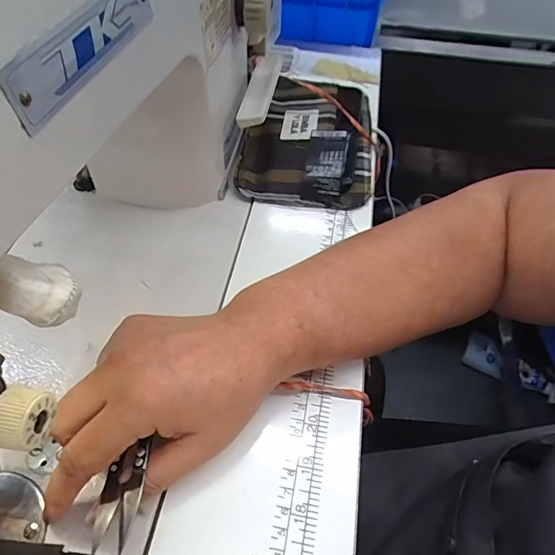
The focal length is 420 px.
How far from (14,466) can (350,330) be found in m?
0.21

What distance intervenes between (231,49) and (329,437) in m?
0.30

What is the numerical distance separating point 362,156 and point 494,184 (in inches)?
5.60

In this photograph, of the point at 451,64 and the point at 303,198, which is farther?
the point at 451,64

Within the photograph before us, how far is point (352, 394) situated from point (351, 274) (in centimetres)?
7.7

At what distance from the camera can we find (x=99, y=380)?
0.699 feet

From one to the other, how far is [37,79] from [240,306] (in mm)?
152

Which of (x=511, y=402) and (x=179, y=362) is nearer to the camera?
(x=179, y=362)

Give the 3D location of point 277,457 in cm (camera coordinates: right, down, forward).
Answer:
(0.0, 10.6, 25.0)

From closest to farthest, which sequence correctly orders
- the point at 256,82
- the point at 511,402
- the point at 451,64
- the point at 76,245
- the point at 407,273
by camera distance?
the point at 407,273
the point at 76,245
the point at 256,82
the point at 451,64
the point at 511,402

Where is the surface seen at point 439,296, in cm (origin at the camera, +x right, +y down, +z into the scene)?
(10.8, 1.3, 28.2)

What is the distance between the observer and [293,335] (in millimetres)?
245

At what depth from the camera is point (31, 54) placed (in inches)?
5.56

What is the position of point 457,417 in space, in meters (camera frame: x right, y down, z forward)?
(0.465, 0.363, 1.099)

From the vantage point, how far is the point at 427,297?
277mm

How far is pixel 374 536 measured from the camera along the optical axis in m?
0.38

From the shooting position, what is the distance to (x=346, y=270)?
0.888 ft

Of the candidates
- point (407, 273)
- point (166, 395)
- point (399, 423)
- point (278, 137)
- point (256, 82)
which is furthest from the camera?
point (399, 423)

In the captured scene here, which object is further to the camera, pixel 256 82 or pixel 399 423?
pixel 399 423

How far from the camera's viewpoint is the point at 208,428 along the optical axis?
0.724 feet

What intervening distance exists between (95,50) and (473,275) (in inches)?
10.00

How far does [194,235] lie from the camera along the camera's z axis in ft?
1.19

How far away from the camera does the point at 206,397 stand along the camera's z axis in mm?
216
